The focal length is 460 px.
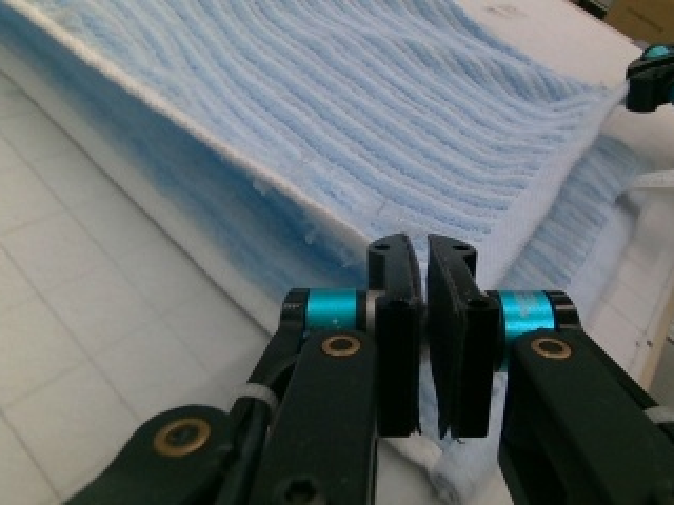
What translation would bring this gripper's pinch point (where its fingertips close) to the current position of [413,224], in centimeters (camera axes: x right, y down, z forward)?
(1.2, -1.9, 6.7)

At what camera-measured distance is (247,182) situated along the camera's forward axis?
156mm

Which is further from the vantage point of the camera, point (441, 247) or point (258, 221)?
point (258, 221)

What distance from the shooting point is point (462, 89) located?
0.867 feet

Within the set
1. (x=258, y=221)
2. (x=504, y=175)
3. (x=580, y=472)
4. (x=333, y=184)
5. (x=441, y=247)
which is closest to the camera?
(x=580, y=472)

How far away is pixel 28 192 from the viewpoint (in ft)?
0.48

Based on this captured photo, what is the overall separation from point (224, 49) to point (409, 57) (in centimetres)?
10.8

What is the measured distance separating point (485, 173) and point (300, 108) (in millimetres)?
92

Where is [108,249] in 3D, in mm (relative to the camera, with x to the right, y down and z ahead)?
(-68, -1, 142)

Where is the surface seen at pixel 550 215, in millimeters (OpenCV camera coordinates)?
(102, -18, 211)

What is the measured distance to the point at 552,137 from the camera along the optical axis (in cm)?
24.9

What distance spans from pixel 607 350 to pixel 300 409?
0.16m

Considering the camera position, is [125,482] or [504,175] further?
[504,175]

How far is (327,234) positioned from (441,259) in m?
0.06

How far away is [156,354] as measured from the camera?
0.13 metres

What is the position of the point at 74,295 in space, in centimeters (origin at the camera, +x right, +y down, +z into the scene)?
(-7.1, 1.2, 13.0)

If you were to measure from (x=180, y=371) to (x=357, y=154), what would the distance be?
0.379ft

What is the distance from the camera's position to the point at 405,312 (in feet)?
0.26

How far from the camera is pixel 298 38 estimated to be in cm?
25.1

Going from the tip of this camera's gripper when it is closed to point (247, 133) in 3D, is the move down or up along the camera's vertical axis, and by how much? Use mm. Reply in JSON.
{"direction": "up", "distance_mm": 56}

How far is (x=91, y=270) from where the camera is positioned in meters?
0.14

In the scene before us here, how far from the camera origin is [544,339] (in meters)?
0.07

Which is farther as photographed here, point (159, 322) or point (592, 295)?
point (592, 295)

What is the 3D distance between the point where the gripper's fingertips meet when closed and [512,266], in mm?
87

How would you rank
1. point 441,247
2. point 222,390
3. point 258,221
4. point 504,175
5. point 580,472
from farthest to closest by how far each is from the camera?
point 504,175 > point 258,221 > point 222,390 > point 441,247 > point 580,472

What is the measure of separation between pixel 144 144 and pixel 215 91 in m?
0.05

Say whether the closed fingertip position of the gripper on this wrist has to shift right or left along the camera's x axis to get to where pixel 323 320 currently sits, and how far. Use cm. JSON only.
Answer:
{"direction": "left", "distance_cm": 2.1}
